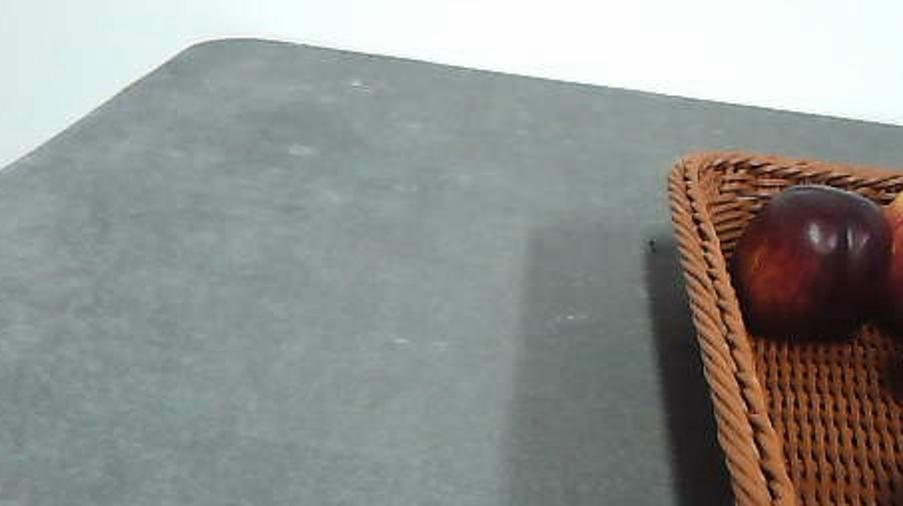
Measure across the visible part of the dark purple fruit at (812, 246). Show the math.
Actual size ≈ 6.3 cm
Endpoints: (812, 186), (812, 339)
Apparent size = 339 - 186 = 153 px
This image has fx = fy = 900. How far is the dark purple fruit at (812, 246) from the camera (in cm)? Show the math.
Depth = focal length × actual size / apparent size = 900 × 6.3 / 153 = 37.1 cm
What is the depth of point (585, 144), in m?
0.60
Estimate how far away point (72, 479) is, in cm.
28.7
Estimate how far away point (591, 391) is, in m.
0.36
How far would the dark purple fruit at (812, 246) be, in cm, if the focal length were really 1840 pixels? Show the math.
Depth = focal length × actual size / apparent size = 1840 × 6.3 / 153 = 75.8 cm
